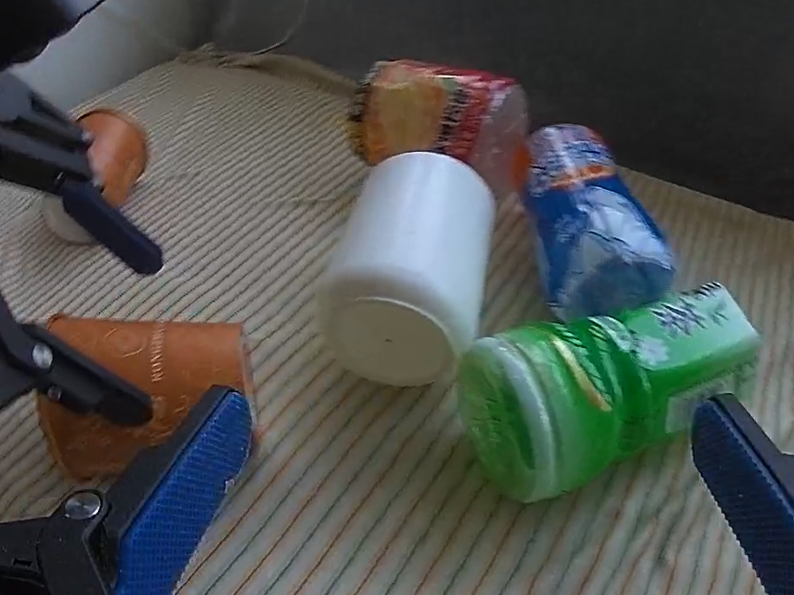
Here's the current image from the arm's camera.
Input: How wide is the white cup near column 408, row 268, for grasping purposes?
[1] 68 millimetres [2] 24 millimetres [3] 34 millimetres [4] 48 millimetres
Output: [1]
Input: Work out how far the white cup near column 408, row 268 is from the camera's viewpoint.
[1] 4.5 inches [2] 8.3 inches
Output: [2]
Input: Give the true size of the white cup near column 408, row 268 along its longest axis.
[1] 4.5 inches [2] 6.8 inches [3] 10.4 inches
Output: [1]
